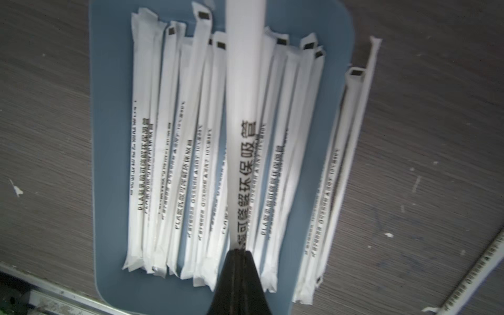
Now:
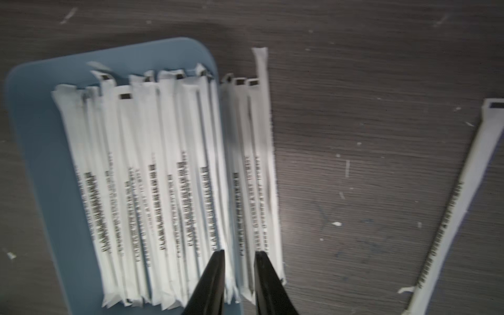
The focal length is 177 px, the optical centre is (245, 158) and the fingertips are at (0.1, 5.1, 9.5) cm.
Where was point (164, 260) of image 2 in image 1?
[208, 234]
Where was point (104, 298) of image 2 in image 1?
[126, 260]
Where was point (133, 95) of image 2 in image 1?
[227, 46]
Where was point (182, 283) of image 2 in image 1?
[217, 262]
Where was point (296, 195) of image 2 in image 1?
[359, 198]
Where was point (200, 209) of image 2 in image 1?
[262, 189]
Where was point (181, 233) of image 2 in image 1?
[234, 209]
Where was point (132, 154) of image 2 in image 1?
[206, 111]
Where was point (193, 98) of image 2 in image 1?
[292, 70]
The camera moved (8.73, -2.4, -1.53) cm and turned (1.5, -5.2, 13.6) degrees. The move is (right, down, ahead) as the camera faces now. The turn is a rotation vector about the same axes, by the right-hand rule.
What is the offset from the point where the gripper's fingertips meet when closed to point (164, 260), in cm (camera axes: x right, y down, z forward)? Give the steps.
Same point in image 1: (208, 234)
Lens distortion: small
Without the rotation = (208, 234) rotated by (-1.5, 5.2, -13.6) degrees = (243, 243)
Parallax in x = 243 - 164 = 79 px
Pixels from centre = 243 - 245 = -2 px
Depth = (focal length * move right - pixels from centre * move ahead) / parallax = (177 * 8.73 - (-2) * (-1.53)) / 79 = (1545.21 - 3.06) / 79 = 1542.15 / 79 = 19.5 cm
Right of the camera ≈ -8.9 cm
Down from the camera ≈ 10.5 cm
From the fingertips = (right, down, depth) - fingertips = (-8.9, 10.5, 19.5) - (0.1, 5.1, 9.5) = (-9.0, 5.4, 10.0) cm
Between the fingers? no
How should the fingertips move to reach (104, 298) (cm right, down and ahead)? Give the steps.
Same point in image 1: (126, 260)
Lens distortion: small
Without the rotation = (126, 260) rotated by (-1.5, 5.2, -13.6) degrees = (172, 284)
Parallax in x = 172 - 104 = 68 px
Pixels from centre = 172 - 245 = -73 px
Depth = (focal length * move right - pixels from centre * move ahead) / parallax = (177 * 8.73 - (-73) * (-1.53)) / 68 = (1545.21 - 111.69) / 68 = 1433.52 / 68 = 21.1 cm
Right of the camera ≈ -16.9 cm
Down from the camera ≈ 15.7 cm
From the fingertips = (right, down, depth) - fingertips = (-16.9, 15.7, 21.1) - (0.1, 5.1, 9.5) = (-17.0, 10.6, 11.6) cm
Between the fingers? no
